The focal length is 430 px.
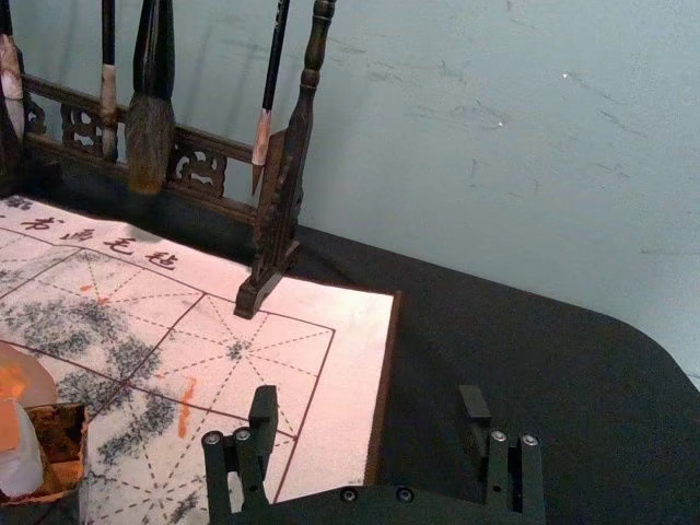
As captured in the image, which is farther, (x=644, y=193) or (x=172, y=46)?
(x=644, y=193)

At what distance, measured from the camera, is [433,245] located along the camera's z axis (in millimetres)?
447

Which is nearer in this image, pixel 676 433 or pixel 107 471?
pixel 107 471

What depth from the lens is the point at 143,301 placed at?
29.5cm

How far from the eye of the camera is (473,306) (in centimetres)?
39.3

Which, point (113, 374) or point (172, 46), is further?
point (172, 46)

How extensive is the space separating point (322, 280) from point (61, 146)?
23.9 centimetres

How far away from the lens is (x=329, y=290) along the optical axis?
359 mm

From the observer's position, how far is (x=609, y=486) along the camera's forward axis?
0.833 ft

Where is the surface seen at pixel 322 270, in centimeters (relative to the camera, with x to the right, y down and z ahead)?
(-2.2, 0.7, 38.5)

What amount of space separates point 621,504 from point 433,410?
0.116 metres

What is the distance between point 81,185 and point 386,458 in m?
0.382

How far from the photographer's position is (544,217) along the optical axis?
16.43 inches

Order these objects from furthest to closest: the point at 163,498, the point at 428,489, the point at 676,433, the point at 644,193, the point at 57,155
the point at 644,193
the point at 57,155
the point at 676,433
the point at 428,489
the point at 163,498

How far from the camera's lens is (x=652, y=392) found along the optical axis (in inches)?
13.57

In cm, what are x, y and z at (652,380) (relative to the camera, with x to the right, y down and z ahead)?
(25.8, 9.9, 36.0)

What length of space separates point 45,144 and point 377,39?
294mm

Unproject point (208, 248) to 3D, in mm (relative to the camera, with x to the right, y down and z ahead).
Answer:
(-120, -12, 374)

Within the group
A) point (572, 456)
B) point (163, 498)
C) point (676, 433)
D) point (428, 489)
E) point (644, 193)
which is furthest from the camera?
point (644, 193)

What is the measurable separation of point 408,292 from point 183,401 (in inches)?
8.51

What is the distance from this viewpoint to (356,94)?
401mm

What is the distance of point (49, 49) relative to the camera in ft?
1.433

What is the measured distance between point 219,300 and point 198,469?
13.6 cm
